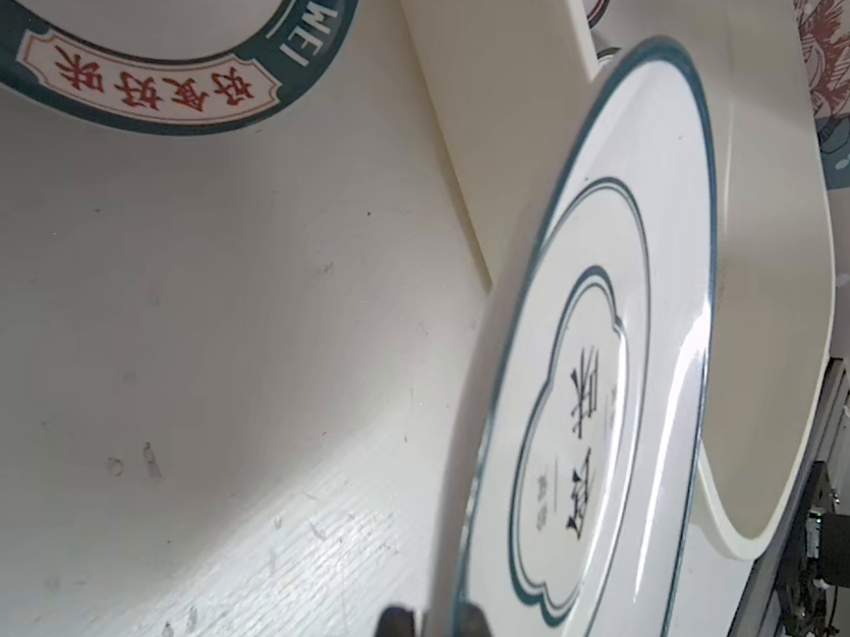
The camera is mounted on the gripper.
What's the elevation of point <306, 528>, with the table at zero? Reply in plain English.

Point <306, 528> is 0 mm above the table.

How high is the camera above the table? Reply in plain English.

The camera is 194 mm above the table.

